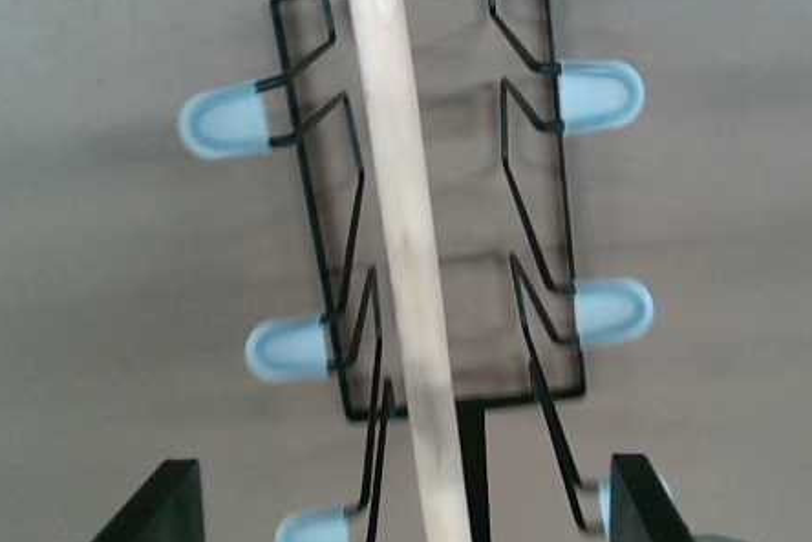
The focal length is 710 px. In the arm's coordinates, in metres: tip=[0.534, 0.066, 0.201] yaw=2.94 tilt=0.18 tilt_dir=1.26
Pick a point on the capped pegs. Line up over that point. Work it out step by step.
Capped pegs: at (595, 94)
Where the gripper would land: (416, 410)
Offset right in the image ≈ 0.051 m
Offset up in the image ≈ 0.079 m
Image right, in the arm's axes = (cos(yaw), sin(yaw)) = (cos(2.94), sin(2.94)) = (-0.980, 0.200)
Image up, in the arm's axes = (-sin(yaw), cos(yaw)) = (-0.200, -0.980)
Move = offset right × image right + offset up × image up = 0.051 × (-0.980, 0.200) + 0.079 × (-0.200, -0.980) = (-0.066, -0.067) m
Goal = tip + move = (0.534, 0.066) + (-0.066, -0.067) = (0.468, -0.001) m
Length of the move = √((-0.066)² + (-0.067)²) = 0.094 m
Lined up to begin with (within 0.02 m)? 0.094 ≥ 0.02, so no
